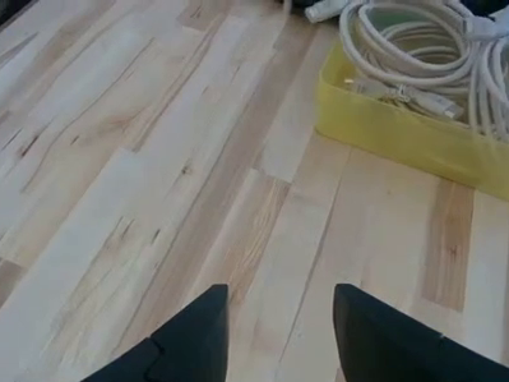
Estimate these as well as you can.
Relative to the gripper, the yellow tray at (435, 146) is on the right.
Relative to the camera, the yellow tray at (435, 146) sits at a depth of 40 centimetres.
